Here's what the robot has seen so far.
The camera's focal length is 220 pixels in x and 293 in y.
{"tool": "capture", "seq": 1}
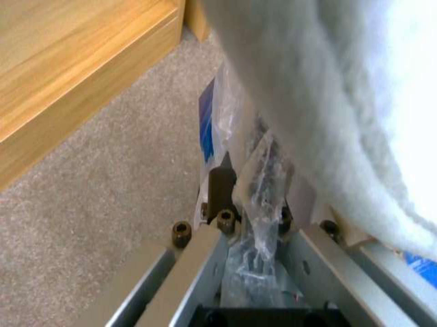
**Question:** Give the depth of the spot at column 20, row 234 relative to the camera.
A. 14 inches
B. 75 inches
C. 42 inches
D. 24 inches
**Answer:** A

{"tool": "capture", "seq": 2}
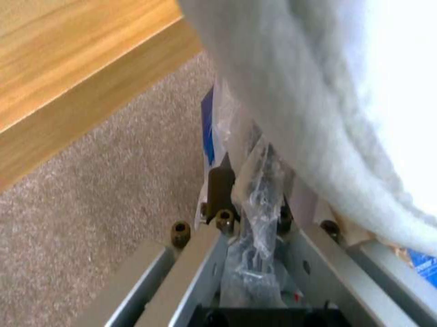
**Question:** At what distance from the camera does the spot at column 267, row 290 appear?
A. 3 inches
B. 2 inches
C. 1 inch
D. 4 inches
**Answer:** D

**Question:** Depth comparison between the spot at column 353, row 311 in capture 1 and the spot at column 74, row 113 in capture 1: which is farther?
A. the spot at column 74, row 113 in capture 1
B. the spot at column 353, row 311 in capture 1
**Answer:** A

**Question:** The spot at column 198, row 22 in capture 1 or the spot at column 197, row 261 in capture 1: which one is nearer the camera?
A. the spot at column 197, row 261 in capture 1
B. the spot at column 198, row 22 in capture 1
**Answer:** A

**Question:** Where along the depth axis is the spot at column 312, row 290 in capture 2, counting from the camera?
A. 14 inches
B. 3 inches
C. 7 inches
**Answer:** B

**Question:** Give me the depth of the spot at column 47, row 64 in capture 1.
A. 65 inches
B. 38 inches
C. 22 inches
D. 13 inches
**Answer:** D

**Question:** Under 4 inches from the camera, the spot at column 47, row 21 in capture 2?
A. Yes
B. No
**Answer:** B

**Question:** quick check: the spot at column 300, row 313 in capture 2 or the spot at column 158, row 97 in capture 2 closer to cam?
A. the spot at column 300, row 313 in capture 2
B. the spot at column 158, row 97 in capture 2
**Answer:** A

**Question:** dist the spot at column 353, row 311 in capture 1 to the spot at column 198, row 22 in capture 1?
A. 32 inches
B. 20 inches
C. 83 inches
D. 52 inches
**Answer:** B

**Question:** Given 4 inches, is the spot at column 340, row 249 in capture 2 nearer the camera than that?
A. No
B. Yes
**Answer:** B

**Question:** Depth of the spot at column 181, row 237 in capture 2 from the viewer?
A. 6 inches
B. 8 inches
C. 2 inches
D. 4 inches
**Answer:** D

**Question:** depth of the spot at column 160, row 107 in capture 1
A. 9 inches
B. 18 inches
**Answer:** B

